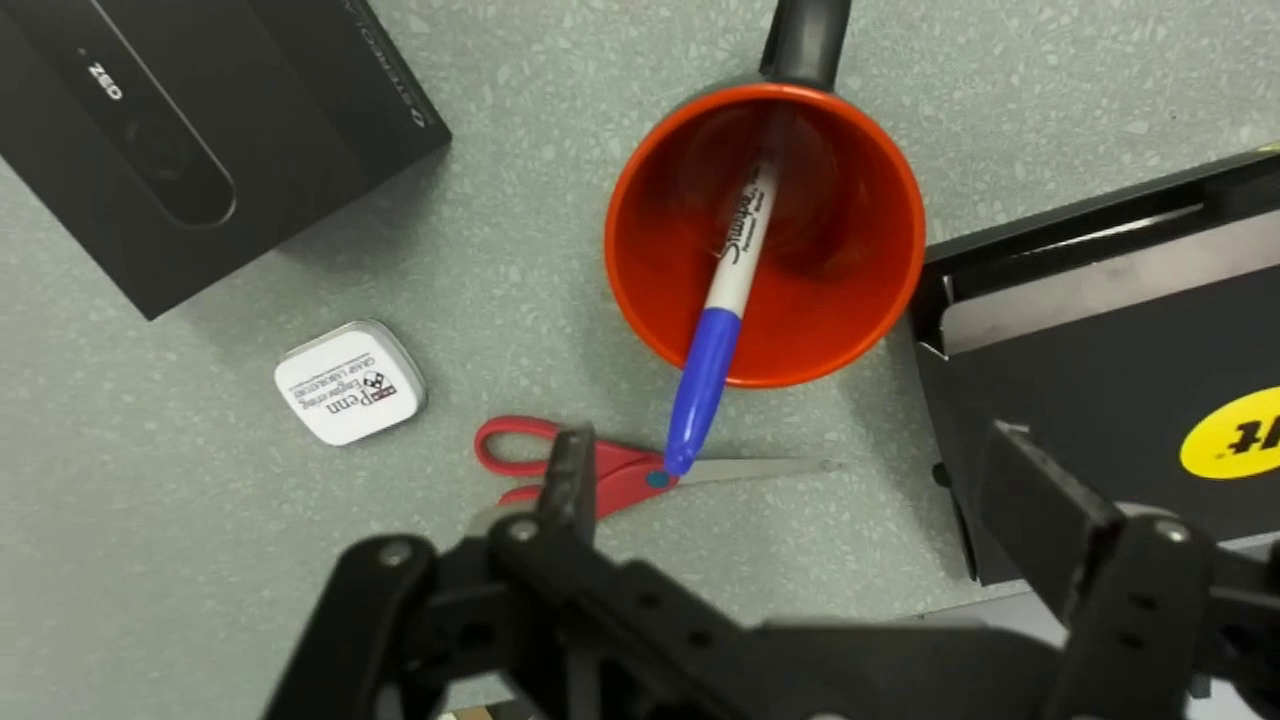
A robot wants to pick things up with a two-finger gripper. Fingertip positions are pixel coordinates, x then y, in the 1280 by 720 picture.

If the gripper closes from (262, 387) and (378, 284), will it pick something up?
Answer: No

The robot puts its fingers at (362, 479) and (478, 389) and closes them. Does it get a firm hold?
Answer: No

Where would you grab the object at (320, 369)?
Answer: [[318, 317], [393, 430]]

